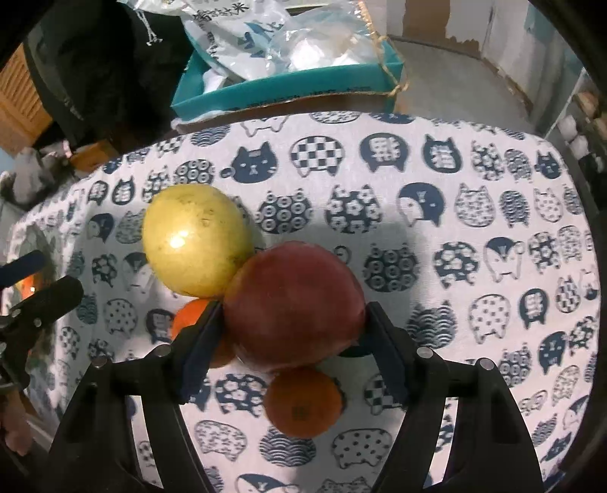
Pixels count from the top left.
the point at column 342, row 392 camera depth (mm): 131
measured depth of the point at column 97, row 185 (mm): 201
the point at column 296, row 316 depth from viewpoint (mm): 90
deeper of the point at column 242, row 71 and the point at column 408, row 321: point at column 242, row 71
